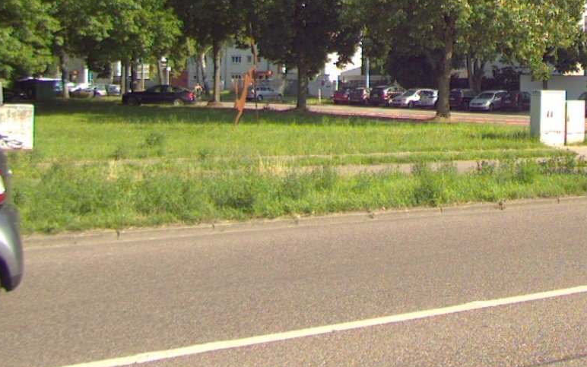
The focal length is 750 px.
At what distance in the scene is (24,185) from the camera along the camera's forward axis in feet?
16.6

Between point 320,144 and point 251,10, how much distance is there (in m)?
20.9

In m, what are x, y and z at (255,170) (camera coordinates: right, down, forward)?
(-0.53, -0.20, 11.31)

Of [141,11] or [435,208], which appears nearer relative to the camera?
[435,208]

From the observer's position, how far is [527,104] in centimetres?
2234

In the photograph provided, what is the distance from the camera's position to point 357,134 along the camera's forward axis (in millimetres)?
21036

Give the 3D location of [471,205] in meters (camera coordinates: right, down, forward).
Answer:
(2.33, 0.29, 9.72)

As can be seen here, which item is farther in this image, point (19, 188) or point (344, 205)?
point (344, 205)

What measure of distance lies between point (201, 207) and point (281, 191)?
126 cm

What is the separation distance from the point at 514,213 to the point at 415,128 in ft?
48.4

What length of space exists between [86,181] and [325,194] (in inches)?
182

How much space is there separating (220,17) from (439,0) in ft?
73.7

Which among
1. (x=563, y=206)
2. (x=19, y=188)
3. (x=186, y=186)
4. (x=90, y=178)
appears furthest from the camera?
(x=563, y=206)

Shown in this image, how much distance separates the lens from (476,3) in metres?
27.7

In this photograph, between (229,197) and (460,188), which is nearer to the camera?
(229,197)

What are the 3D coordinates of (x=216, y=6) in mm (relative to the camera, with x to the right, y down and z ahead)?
(-4132, -9253, 41037)

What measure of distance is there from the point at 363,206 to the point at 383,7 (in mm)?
22881

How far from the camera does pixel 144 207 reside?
9206 millimetres

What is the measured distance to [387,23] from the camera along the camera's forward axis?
34969 millimetres

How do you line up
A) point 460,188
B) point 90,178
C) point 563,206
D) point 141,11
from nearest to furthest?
point 90,178 → point 563,206 → point 460,188 → point 141,11

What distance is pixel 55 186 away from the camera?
16.8 ft

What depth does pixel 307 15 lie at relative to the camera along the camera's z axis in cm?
3787

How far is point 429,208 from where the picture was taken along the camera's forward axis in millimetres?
9746
